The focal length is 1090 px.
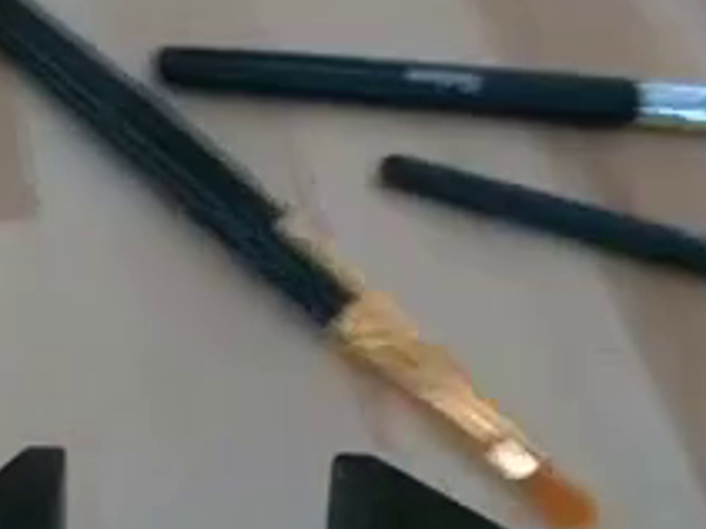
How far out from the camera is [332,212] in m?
0.175

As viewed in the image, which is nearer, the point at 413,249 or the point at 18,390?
the point at 18,390

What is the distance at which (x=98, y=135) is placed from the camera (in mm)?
169

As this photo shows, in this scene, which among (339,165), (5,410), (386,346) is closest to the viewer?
(5,410)

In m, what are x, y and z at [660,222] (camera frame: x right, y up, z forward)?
(0.049, 0.007, 0.196)

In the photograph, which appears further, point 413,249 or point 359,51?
point 359,51

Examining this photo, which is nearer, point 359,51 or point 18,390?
point 18,390

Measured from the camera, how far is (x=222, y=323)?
0.518ft

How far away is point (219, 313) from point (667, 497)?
6.8 centimetres

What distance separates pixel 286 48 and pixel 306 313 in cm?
5.3

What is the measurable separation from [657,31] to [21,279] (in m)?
0.133

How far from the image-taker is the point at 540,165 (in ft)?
0.639

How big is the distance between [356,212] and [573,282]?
0.036 meters

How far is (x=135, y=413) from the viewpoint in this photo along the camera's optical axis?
5.73 inches

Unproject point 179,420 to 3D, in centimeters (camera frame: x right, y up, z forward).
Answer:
(-2.4, -2.1, 14.7)

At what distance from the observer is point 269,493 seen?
0.146 metres

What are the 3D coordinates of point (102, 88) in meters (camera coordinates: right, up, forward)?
(-0.039, 0.028, 0.169)

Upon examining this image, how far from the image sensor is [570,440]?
0.166m

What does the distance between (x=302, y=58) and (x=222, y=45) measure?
14mm

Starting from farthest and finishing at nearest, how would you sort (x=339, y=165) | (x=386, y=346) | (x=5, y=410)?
(x=339, y=165)
(x=386, y=346)
(x=5, y=410)

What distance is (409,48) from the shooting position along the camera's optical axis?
0.201 metres

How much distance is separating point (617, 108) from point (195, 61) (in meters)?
0.073

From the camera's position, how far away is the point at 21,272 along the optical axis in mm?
151
